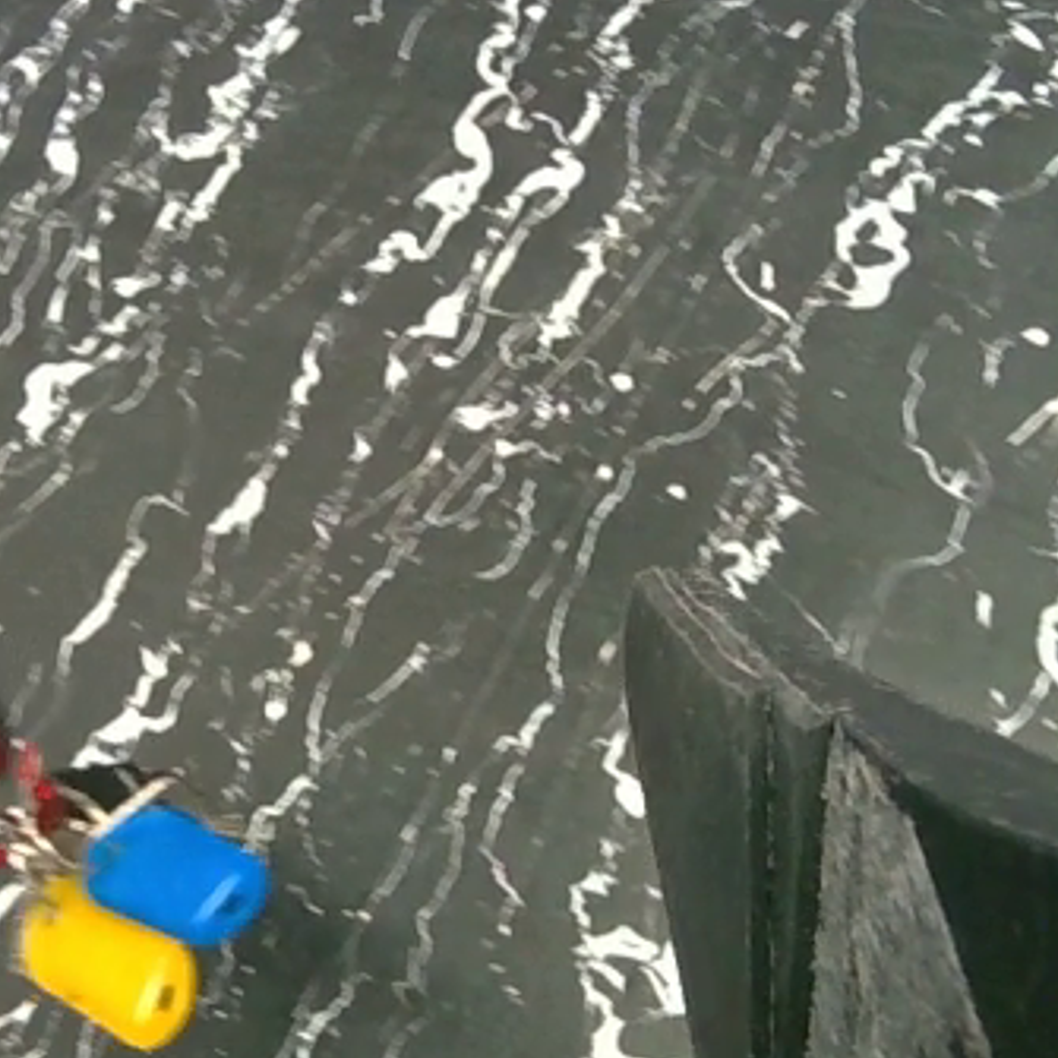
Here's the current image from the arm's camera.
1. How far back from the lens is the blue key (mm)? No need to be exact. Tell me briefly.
Close to 229 millimetres.
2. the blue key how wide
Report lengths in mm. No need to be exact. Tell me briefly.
Something like 22 millimetres.
